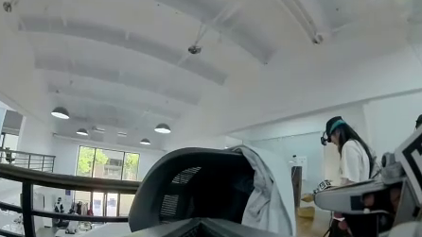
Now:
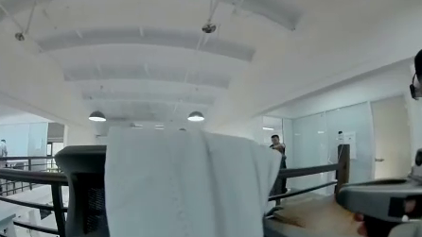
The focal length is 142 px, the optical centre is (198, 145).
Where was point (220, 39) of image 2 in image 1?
[200, 60]
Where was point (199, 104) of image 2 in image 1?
[166, 117]
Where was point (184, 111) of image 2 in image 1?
[150, 122]
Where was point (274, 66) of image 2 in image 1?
[243, 93]
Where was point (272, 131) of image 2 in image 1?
hidden
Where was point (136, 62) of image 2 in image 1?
[113, 64]
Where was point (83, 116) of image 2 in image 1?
[44, 110]
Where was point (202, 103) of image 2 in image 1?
[169, 116]
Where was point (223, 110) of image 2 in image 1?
[190, 125]
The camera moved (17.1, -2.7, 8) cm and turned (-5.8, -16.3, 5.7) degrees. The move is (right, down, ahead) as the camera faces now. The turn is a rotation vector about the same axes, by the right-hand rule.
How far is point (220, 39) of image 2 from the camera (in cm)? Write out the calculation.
In image 1: (200, 60)
Lens distortion: too large to triangulate
Depth ≈ 288.3 cm
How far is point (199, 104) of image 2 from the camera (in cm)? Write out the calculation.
In image 1: (166, 117)
Lens distortion: small
Corrected for the turn = (166, 117) rotated by (5.8, 16.3, -5.7) degrees = (203, 104)
Disparity in x = 203 - 199 = 4 px, too small to triangulate
Depth ≈ 603.9 cm
